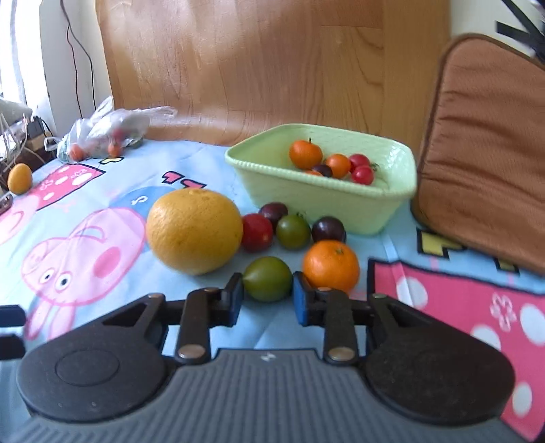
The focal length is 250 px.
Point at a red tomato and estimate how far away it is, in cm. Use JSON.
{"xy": [258, 232], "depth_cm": 18.2}
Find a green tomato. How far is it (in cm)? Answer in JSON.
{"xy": [267, 277], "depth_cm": 13.6}
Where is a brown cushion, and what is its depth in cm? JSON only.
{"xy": [481, 165], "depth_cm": 24.3}
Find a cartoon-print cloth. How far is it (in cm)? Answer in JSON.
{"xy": [76, 257], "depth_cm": 19.3}
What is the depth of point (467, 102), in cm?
21.8
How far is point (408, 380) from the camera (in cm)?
4.0
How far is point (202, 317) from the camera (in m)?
0.076
